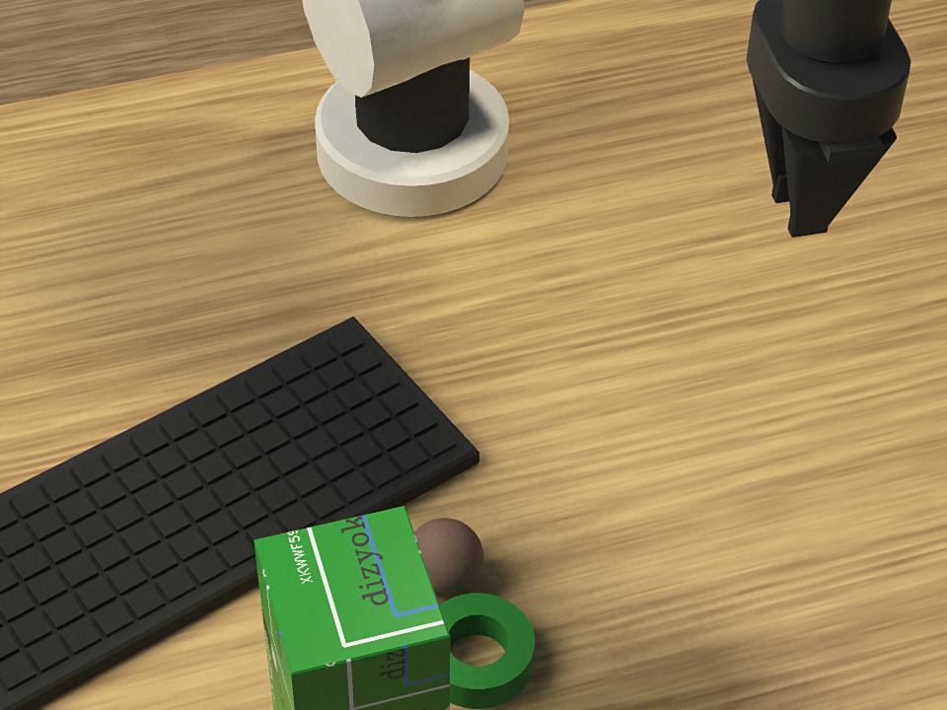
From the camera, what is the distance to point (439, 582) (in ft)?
3.40

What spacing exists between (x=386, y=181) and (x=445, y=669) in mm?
473

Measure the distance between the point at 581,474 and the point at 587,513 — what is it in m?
0.03

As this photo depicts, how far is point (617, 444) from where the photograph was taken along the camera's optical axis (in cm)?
113.8

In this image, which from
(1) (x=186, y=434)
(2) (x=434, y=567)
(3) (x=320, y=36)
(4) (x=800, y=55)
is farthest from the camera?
(3) (x=320, y=36)

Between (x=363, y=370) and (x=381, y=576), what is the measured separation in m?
0.33

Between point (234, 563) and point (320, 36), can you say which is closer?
point (234, 563)

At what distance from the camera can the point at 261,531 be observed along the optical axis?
1.07 m

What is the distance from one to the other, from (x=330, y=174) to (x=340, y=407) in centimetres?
20.1

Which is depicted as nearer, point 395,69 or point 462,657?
point 462,657

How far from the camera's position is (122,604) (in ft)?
3.41

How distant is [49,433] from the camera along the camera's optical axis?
113.7 cm

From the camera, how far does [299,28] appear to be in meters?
2.55

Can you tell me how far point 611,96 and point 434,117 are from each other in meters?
0.17

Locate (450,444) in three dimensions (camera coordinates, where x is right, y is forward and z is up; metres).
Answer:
(-0.013, 1.114, -0.051)

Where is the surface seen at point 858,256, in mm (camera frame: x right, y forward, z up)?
(245, 1243, 62)

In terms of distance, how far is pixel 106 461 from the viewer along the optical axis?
110.5cm

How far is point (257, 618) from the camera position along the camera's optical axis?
1053 millimetres

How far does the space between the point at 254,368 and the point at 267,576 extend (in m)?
0.33

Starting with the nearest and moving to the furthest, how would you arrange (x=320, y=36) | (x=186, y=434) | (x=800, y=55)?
1. (x=800, y=55)
2. (x=186, y=434)
3. (x=320, y=36)

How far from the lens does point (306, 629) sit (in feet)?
2.69

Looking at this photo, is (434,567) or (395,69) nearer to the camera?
(434,567)

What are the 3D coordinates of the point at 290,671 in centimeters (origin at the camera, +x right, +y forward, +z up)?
(-7.5, 80.5, -13.0)
